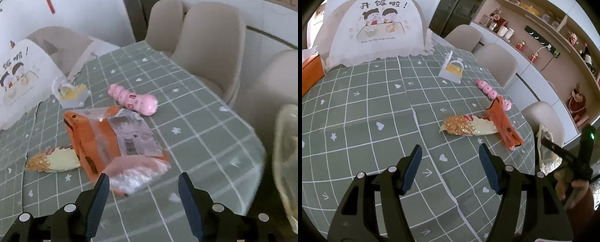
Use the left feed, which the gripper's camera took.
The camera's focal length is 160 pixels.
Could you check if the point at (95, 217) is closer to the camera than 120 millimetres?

Yep

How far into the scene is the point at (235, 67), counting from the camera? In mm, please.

Around 650 millimetres.

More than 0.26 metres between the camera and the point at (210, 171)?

Nope

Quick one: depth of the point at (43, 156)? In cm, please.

Roughly 24.1 centimetres from the viewpoint.

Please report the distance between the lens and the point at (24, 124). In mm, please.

The camera is 390 millimetres from the point at (24, 124).

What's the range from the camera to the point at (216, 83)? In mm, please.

I'd say 844 millimetres.

